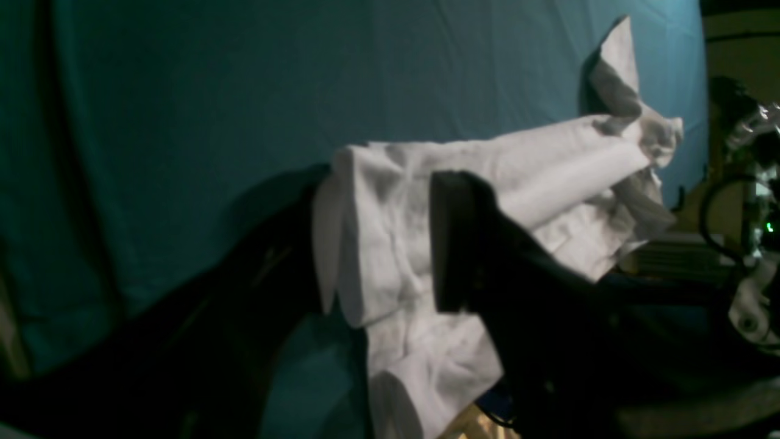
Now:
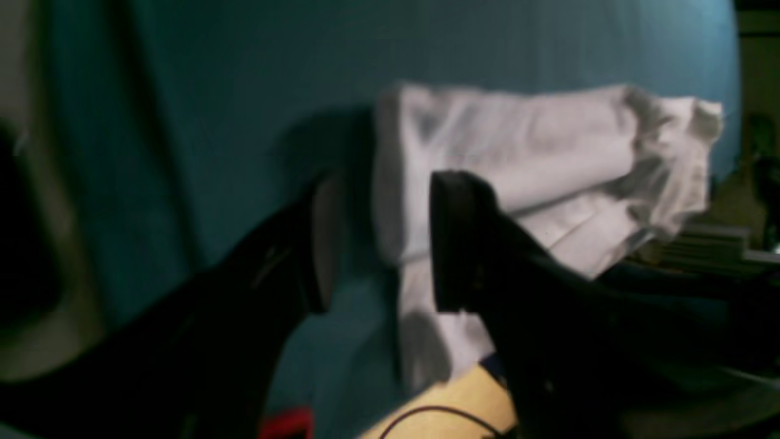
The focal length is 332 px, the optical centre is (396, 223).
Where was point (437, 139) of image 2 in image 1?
[395, 196]
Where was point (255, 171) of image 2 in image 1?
[197, 250]
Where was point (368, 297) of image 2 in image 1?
[334, 363]
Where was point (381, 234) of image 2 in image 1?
[342, 298]
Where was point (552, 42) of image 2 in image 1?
[509, 80]
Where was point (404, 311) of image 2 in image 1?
[373, 373]
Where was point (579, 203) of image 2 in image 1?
[550, 231]
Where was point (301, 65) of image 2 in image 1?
[244, 134]
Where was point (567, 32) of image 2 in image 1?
[523, 70]
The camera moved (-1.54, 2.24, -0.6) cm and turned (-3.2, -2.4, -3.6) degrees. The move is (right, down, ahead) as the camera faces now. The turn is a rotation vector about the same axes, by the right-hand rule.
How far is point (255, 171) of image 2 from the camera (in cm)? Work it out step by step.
Same point in image 1: (197, 250)
Lens distortion: small
With the camera's turn undone = (197, 250) rotated by (3.2, 2.4, 3.6) degrees = (215, 219)
Parallax in y = 219 - 171 = 48 px
Pixels from centre = 219 - 223 = -4 px
Depth = (focal length · move down - pixels from centre · move ahead) / parallax = (332 · 2.24 - (-4) · (-0.6)) / 48 = (743.68 - 2.4) / 48 = 741.28 / 48 = 15.4 cm
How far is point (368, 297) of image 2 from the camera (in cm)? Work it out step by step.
Same point in image 1: (334, 363)
Lens distortion: small
With the camera's turn undone = (334, 363) rotated by (3.2, 2.4, 3.6) degrees = (342, 337)
Parallax in y = 337 - 297 = 40 px
Pixels from centre = 337 - 223 = 114 px
Depth = (focal length · move down - pixels from centre · move ahead) / parallax = (332 · 2.24 - 114 · (-0.6)) / 40 = (743.68 - (-68.4)) / 40 = 812.08 / 40 = 20.3 cm
